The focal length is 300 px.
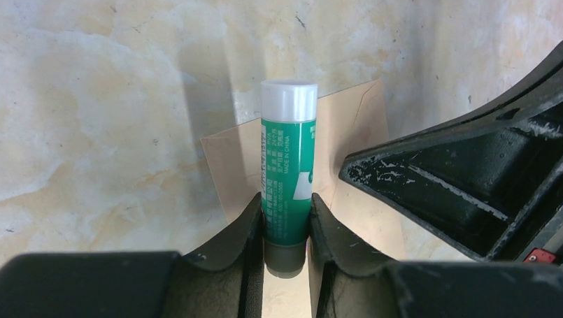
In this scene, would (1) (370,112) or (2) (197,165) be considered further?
(1) (370,112)

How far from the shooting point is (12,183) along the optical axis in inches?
4.16

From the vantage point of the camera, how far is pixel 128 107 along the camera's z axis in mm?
119

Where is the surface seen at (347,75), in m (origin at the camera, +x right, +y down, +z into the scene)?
(0.037, -0.046, 0.167)

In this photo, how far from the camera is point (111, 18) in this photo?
0.366 ft

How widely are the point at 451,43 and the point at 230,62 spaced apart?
16.1 cm

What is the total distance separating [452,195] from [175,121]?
0.13 meters

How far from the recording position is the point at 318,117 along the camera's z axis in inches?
6.37

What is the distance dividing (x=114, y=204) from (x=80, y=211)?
0.038ft

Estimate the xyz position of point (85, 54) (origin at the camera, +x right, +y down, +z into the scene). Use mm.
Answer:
(-71, -38, 110)

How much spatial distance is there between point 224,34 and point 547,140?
0.460 feet

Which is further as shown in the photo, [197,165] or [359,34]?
[359,34]

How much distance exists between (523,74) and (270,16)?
0.814 feet

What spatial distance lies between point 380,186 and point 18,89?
0.16m

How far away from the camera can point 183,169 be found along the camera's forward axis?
133 mm

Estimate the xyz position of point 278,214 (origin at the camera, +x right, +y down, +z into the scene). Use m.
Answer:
(-0.001, 0.020, 0.110)

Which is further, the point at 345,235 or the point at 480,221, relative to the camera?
the point at 480,221

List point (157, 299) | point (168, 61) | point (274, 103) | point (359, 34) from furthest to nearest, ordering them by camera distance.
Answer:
point (359, 34), point (168, 61), point (274, 103), point (157, 299)

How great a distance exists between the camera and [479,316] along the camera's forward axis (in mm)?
30

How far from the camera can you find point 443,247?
0.796 feet

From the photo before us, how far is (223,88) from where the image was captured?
13.6 centimetres

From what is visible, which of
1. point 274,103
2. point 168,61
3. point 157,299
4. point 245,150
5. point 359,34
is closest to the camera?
point 157,299

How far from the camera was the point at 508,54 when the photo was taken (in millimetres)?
243
